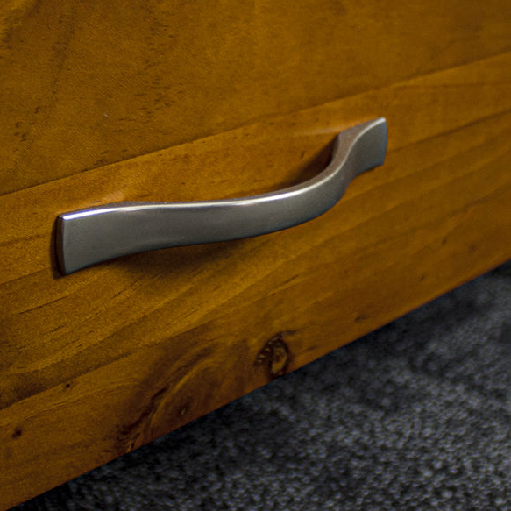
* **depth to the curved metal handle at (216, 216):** 36.0 centimeters
